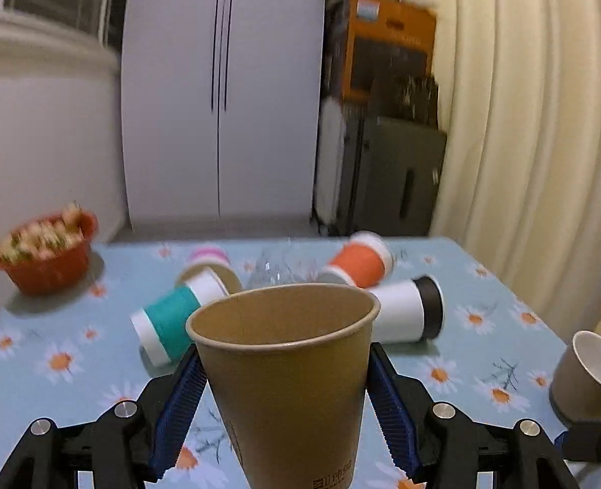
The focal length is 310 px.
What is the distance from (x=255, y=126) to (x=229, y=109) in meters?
0.158

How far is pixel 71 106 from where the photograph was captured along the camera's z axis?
0.839 meters

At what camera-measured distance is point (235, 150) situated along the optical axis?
1.505 meters

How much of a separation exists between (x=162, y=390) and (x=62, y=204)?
3.676ft

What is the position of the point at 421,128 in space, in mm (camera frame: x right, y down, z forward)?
(479, -464, 1109)

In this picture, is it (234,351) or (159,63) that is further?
(159,63)

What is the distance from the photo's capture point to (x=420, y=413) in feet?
0.241

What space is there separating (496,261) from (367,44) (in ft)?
3.348

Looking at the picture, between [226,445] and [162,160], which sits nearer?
[226,445]

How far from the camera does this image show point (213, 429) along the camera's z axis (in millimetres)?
211

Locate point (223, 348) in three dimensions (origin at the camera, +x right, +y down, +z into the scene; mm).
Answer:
(-21, 28, 81)

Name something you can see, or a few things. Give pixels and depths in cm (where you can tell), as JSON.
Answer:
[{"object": "orange cup", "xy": [358, 261], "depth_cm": 37.1}, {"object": "pink cup", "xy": [208, 256], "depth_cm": 34.0}, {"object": "red snack bowl", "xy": [45, 254], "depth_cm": 30.4}, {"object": "grey mug", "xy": [589, 384]}, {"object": "brown paper cup", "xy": [287, 388], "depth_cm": 8.0}, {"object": "black-banded cup", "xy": [407, 309], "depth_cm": 29.4}]

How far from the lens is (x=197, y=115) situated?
1.384m

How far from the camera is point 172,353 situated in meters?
0.251

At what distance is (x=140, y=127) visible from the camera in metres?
1.339

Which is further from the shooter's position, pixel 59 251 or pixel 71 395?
pixel 59 251

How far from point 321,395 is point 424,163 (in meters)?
1.259

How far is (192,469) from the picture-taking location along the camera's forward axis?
17.5 centimetres
